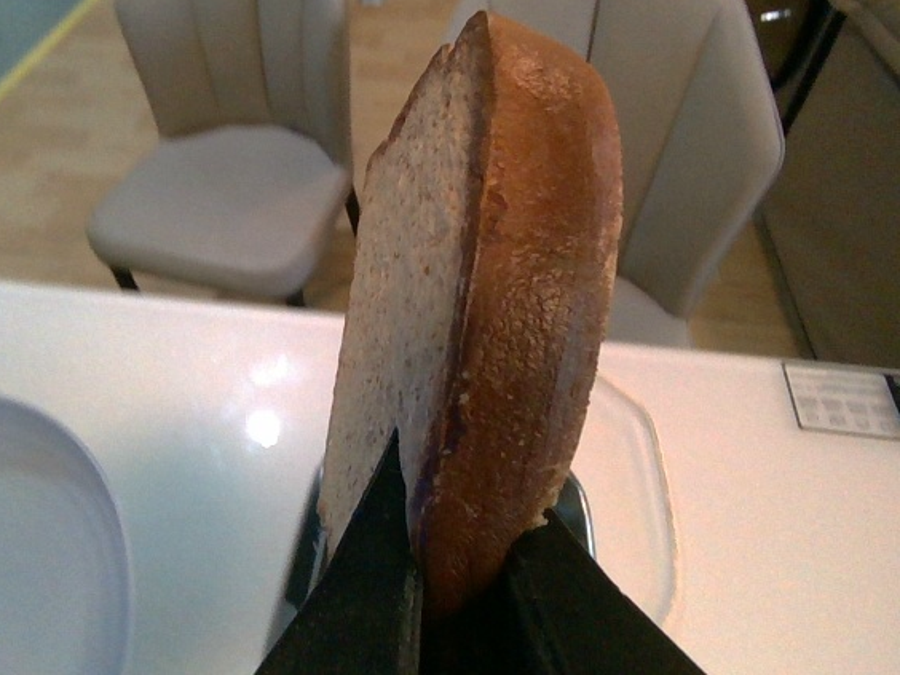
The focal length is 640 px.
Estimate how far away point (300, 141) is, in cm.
135.6
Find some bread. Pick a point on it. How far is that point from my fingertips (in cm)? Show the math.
Where the fingertips would meet: pixel (439, 442), depth ≈ 10.0 cm
Bread: pixel (490, 232), depth ≈ 6.8 cm
Ahead = object depth - fingertip depth = 6.8 - 10.0 = -3.2 cm
Right of the fingertips ≈ 0.3 cm
Down from the fingertips ≈ -3.0 cm
Total distance = sqrt(ahead^2 + right^2 + down^2) = sqrt((-3.2)^2 + 0.3^2 + (-3.0)^2) = 4.4 cm
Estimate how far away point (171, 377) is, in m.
0.63
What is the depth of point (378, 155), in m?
0.15
